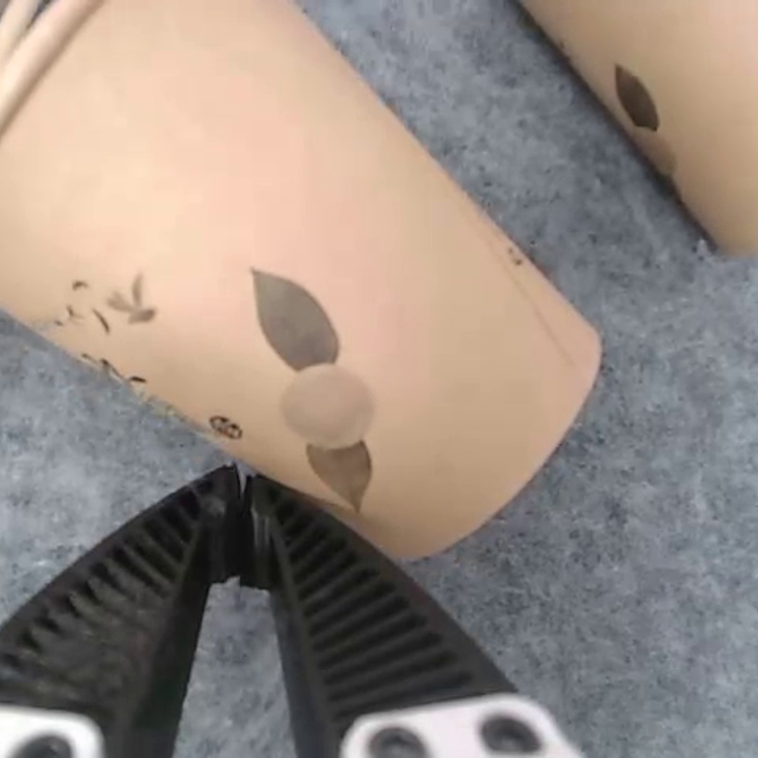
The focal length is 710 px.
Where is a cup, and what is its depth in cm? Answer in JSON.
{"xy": [248, 269], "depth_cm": 10.3}
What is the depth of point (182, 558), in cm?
10.8
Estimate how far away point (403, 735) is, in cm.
7.3
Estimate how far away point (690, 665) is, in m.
0.15
